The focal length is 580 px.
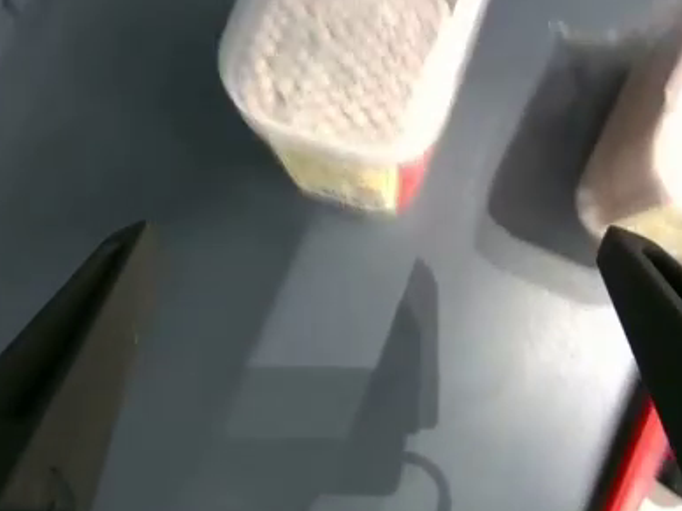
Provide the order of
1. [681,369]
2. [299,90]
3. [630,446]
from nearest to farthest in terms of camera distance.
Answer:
[681,369]
[299,90]
[630,446]

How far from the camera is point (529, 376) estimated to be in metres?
0.22

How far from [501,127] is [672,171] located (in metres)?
0.09

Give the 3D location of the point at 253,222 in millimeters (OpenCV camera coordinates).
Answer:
(-36, -13, 236)

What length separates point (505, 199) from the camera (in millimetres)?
227

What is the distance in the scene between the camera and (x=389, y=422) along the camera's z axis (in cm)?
21.9

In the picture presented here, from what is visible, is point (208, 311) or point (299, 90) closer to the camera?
point (299, 90)

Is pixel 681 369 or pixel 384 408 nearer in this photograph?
pixel 681 369

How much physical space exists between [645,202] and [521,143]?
0.233ft

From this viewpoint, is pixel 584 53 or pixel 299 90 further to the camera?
pixel 584 53

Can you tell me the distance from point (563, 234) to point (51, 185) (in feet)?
0.71

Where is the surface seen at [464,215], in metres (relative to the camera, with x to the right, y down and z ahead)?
(0.049, -0.016, 0.228)

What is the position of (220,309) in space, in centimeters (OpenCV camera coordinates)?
(-4.9, 2.3, 23.3)

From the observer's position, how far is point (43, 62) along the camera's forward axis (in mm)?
258

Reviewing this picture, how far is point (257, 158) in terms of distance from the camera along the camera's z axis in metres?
0.24

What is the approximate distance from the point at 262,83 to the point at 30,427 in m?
0.11

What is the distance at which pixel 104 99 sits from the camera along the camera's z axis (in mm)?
252

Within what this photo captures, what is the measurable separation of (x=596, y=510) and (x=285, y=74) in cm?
18.8

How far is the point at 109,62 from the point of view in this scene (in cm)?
25.4

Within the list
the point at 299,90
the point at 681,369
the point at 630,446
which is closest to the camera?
the point at 681,369

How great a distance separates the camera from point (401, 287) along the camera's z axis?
0.23 metres

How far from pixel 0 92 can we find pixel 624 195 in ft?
0.85

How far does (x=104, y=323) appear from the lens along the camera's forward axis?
0.307 ft
